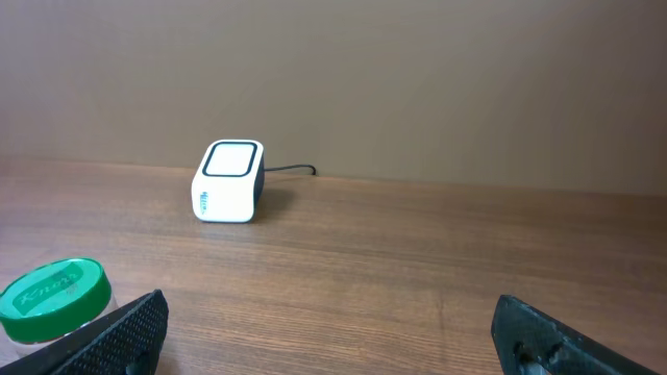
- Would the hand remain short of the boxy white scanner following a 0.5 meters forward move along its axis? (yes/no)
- no
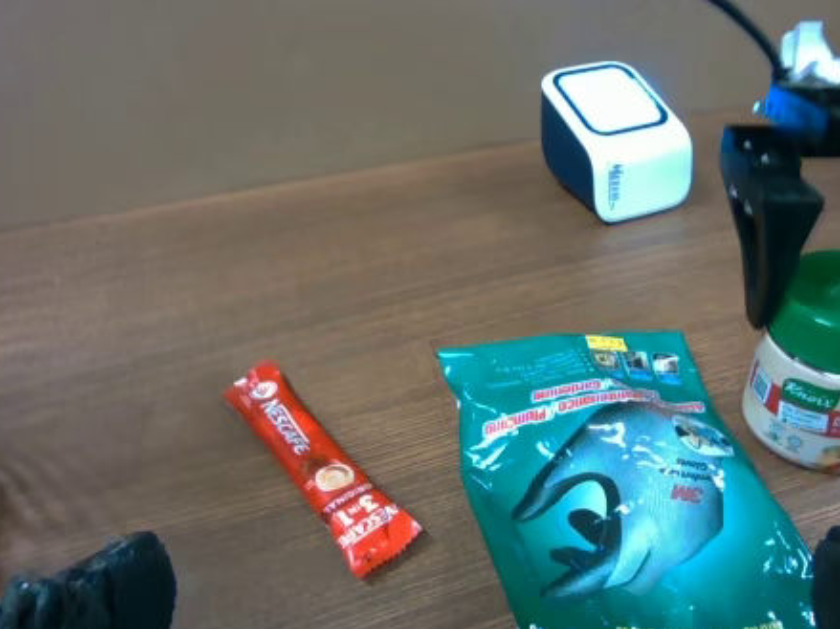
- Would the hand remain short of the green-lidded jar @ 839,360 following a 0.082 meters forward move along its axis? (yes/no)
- yes
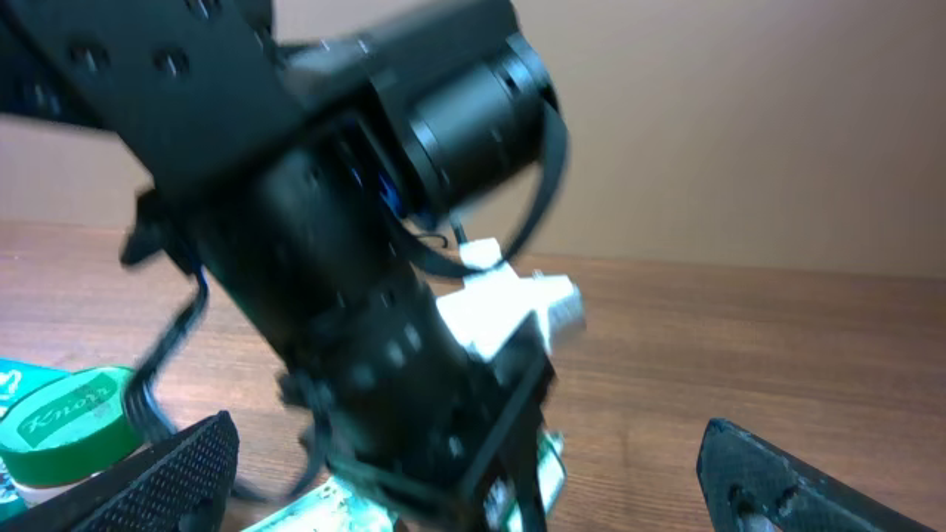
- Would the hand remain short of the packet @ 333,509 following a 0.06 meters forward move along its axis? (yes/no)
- yes
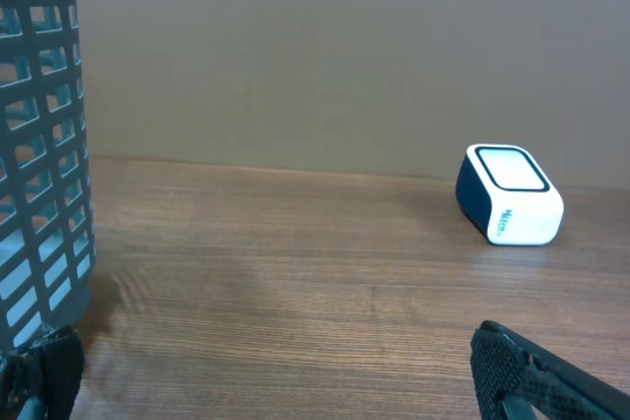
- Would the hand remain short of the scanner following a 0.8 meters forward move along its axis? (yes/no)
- no
